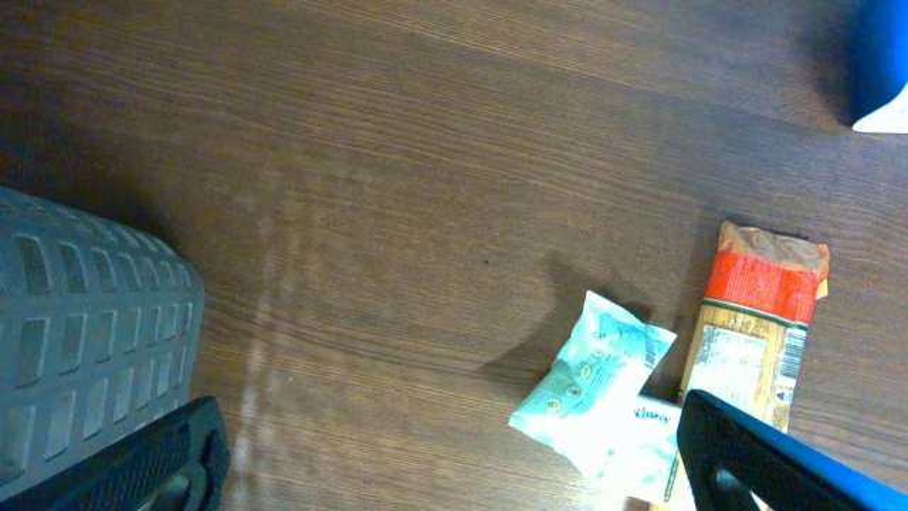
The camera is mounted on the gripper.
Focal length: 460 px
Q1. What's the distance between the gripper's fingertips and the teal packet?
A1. 26.9 centimeters

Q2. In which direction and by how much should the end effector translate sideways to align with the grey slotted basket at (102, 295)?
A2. left 17.3 centimeters

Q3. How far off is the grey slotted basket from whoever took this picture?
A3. 22.4 centimeters

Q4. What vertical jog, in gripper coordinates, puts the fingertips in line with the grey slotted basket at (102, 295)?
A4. down 4.4 centimeters

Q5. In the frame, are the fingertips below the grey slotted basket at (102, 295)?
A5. yes

